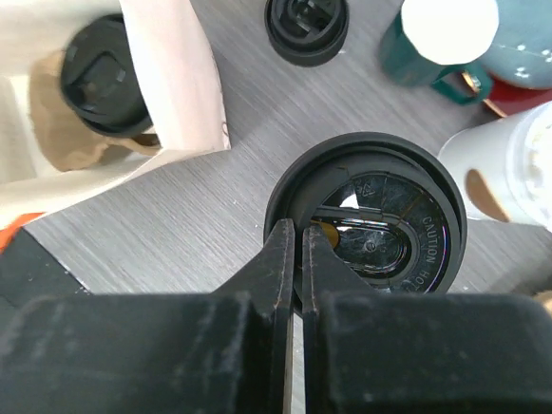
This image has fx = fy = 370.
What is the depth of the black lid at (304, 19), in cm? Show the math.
Physical size ≈ 8.6 cm
Endpoints: (265, 19), (348, 19)
Apparent size = 348 - 265 = 83 px
Depth = focal length * physical size / apparent size = 370 * 8.6 / 83 = 38.3 cm
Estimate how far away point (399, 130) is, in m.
0.424
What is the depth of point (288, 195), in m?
0.152
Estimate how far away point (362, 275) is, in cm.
14.8
